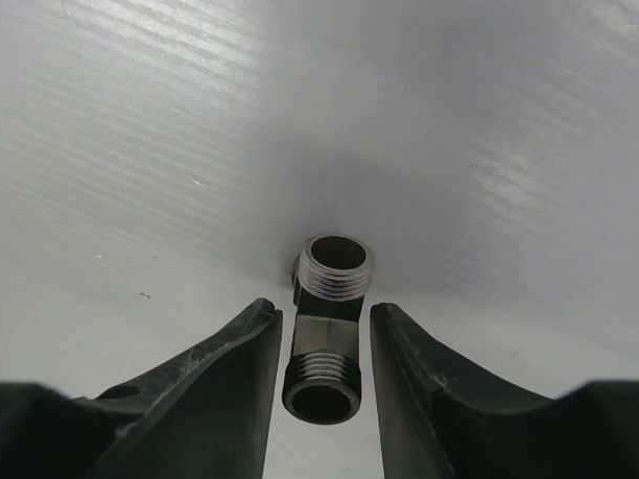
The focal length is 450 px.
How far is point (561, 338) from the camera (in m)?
0.171
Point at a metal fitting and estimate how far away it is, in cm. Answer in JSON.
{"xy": [333, 263], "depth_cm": 13.8}
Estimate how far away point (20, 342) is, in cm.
18.9
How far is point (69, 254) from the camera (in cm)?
15.8
